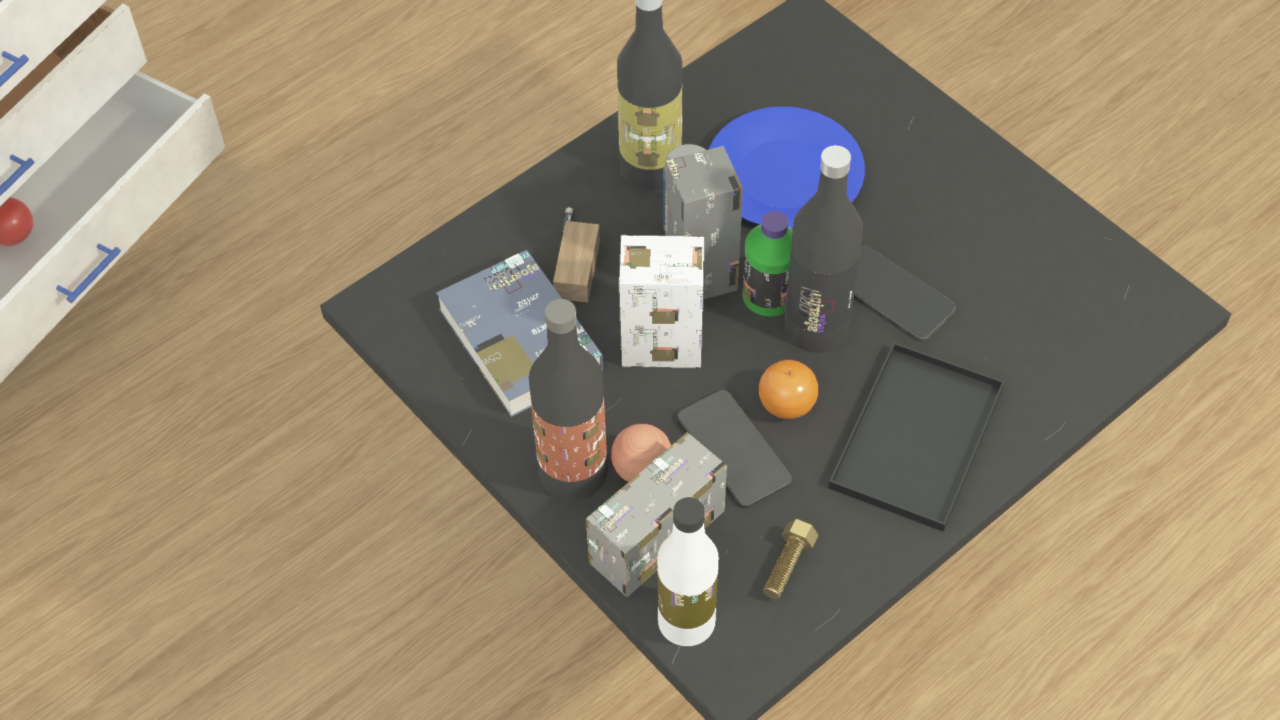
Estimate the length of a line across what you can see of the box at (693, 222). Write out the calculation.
Physical size ≈ 8.7 cm
Edge pixels: (665, 222), (740, 222)
Apparent size = 740 - 665 = 75 px
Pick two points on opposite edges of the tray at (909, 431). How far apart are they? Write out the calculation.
Physical size ≈ 13.5 cm
Edge pixels: (861, 411), (973, 458)
Apparent size = √((973 - 861)² + (458 - 411)²) = 121 px
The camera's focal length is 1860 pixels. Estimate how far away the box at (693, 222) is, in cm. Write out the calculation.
Depth = focal length · physical size / apparent size = 1860 · 8.7 / 75 = 215.8 cm
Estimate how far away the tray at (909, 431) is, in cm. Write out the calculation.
Depth = focal length · physical size / apparent size = 1860 · 13.5 / 121 = 207.5 cm
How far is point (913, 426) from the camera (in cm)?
208.5
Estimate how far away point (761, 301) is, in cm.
215.6
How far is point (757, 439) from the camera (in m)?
2.072
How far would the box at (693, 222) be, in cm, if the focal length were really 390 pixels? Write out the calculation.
Depth = focal length · physical size / apparent size = 390 · 8.7 / 75 = 45.2 cm
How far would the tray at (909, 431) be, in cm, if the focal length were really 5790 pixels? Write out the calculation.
Depth = focal length · physical size / apparent size = 5790 · 13.5 / 121 = 646.0 cm
